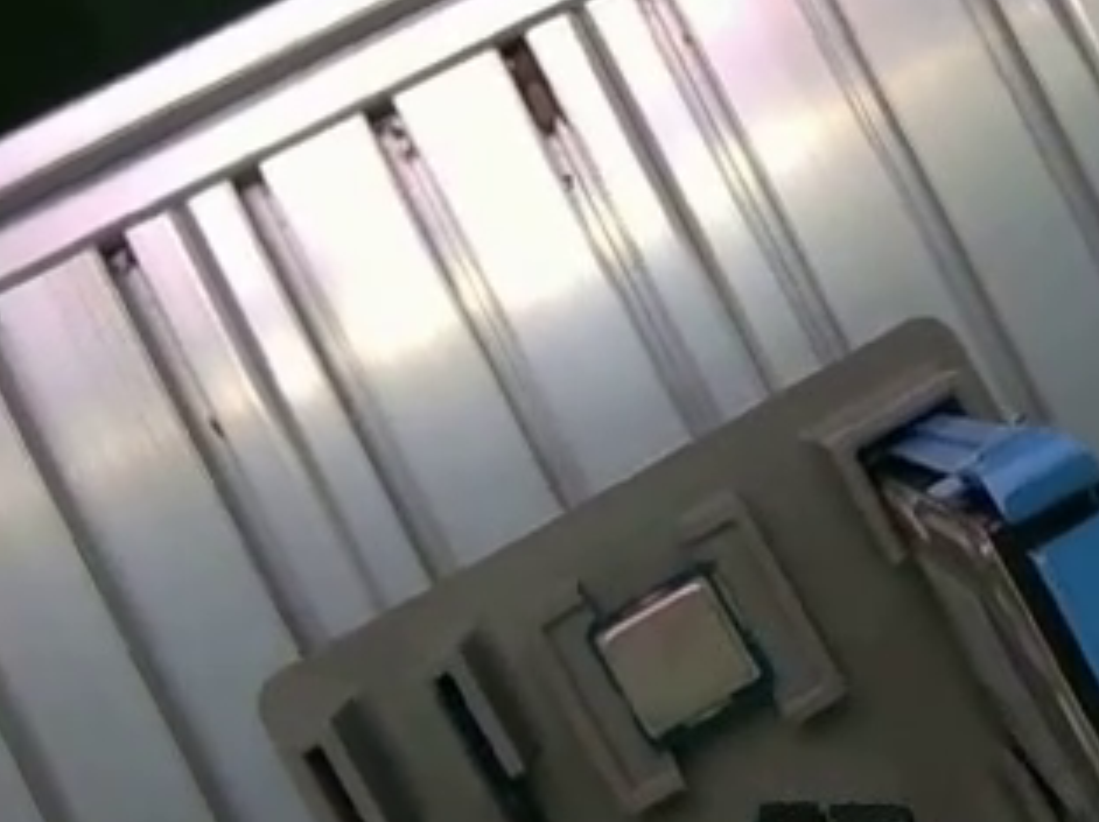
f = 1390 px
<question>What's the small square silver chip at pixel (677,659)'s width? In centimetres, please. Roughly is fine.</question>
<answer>3 centimetres</answer>
